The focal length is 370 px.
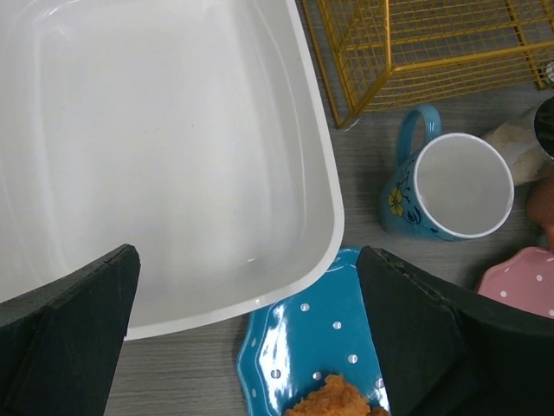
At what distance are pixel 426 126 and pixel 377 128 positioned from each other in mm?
93

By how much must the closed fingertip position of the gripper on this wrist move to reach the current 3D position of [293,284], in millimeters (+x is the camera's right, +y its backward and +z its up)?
(22, -125, -37)

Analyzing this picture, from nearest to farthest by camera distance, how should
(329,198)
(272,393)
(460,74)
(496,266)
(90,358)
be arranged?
1. (90,358)
2. (329,198)
3. (272,393)
4. (496,266)
5. (460,74)

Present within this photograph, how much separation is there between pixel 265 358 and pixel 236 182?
0.536 ft

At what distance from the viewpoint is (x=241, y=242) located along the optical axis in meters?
0.353

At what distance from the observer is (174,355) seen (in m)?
0.327

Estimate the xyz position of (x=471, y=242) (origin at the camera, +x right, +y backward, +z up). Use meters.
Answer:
(0.199, -0.391, -0.035)

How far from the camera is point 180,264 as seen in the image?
34.1 centimetres

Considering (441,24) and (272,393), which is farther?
(441,24)

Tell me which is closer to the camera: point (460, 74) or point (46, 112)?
point (46, 112)

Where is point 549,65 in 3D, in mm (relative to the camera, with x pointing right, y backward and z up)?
(317, -446, 166)

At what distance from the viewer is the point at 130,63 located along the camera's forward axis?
1.220 feet

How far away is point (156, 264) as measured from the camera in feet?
1.108

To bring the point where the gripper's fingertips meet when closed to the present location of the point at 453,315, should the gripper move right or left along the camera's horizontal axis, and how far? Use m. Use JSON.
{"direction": "right", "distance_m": 0.048}

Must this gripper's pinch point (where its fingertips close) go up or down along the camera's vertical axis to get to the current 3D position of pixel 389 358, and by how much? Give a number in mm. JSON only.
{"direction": "down", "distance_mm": 29}

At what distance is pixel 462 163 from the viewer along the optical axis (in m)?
0.319

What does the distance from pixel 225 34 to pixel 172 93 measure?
8.8 centimetres

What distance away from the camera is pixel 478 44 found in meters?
0.442

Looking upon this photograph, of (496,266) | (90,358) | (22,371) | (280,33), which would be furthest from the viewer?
(496,266)

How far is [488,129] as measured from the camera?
0.422 m

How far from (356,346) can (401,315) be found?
25.5 cm

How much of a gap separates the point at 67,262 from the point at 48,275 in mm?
18

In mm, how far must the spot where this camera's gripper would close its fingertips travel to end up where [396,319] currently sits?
59

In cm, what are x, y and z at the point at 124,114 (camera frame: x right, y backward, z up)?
(-15.1, -36.1, 9.2)

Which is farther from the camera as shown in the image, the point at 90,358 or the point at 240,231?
the point at 240,231

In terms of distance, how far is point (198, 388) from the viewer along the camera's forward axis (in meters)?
0.325

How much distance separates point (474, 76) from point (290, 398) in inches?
15.41
